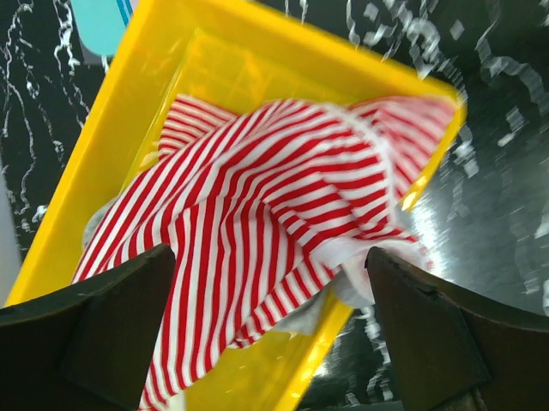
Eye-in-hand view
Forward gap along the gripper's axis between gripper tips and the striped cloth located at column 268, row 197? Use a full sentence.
The fingertips would come level with the striped cloth after a forward move of 46 mm.
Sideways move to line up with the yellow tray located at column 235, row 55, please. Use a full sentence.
The off-center distance of the yellow tray from the gripper centerline is 36 mm left.
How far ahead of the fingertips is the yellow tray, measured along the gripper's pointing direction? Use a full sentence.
The yellow tray lies ahead of the gripper tips, along the gripper axis, by 216 mm.
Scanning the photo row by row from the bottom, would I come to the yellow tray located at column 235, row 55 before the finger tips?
No.
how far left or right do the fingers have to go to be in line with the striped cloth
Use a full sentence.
Measured sideways from the fingers, the position of the striped cloth is 3 mm left.
